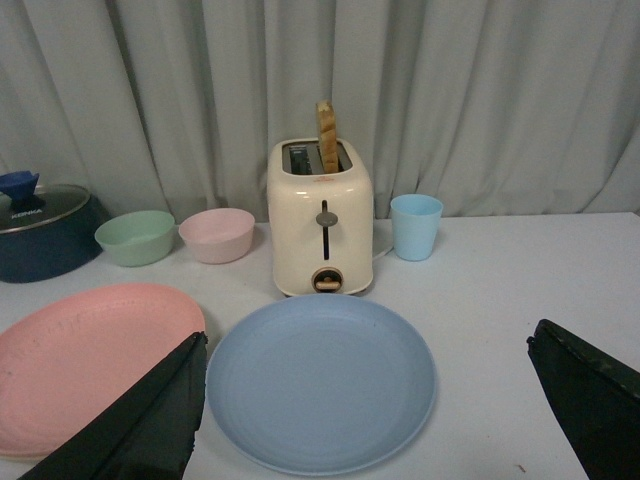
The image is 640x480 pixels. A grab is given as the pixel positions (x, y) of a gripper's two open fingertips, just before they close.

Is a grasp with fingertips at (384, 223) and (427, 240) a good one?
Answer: No

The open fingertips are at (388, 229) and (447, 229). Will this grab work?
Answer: Yes

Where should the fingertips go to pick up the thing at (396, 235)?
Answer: [[383, 226], [445, 231]]

